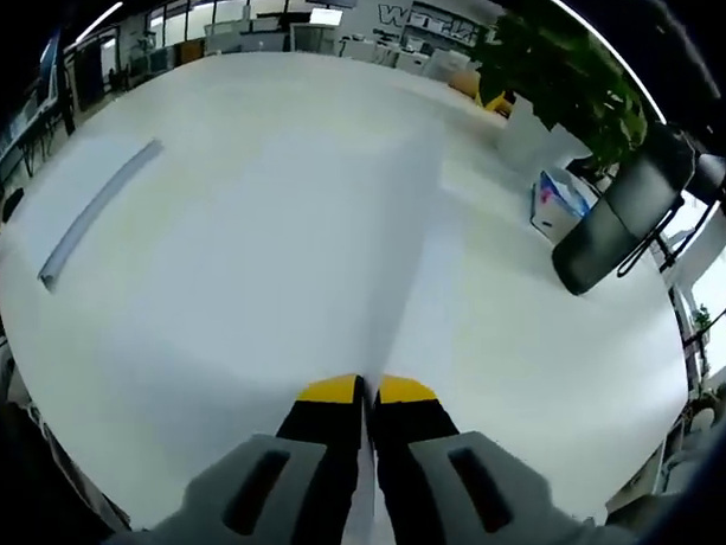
In this picture, how far from the camera is the surface at 245,265? (in cm) No need to be exact. Leave out the unit.
Answer:
15
Depth reading at the surface at 370,311? (in cm) No need to be exact. Leave out the unit.
Answer:
16
What depth would a depth sensor at the camera report for the surface at 315,223? (in cm) No need to be exact. Leave out the unit.
Answer:
19
depth of the surface at 509,185
(in cm) No need to be exact. Leave out the unit.
Answer:
31
If I'm looking through this camera, how far away is the surface at 346,88? (in cm) No need to be exact. Leave out the unit.
Answer:
43
